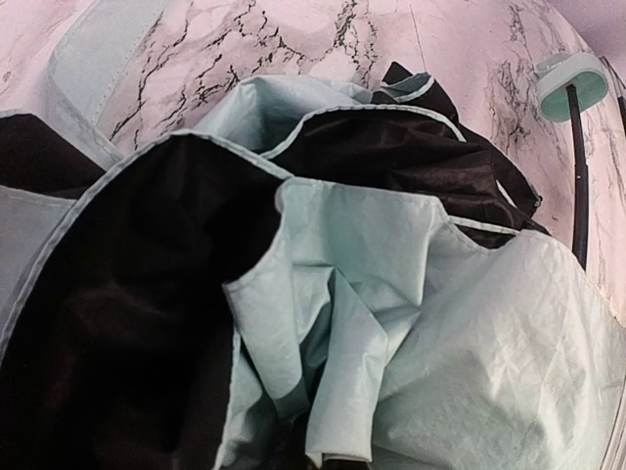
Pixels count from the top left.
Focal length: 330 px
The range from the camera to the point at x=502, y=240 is 9.0 cm.
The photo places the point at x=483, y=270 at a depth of 7.7 cm.
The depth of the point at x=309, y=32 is 13.4 cm.
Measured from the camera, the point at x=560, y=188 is 17.5 cm away.
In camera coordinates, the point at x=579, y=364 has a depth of 6.5 cm.
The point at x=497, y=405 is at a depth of 6.4 cm.
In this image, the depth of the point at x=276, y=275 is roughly 6.3 cm.
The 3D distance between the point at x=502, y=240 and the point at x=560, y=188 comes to 13.7 cm.
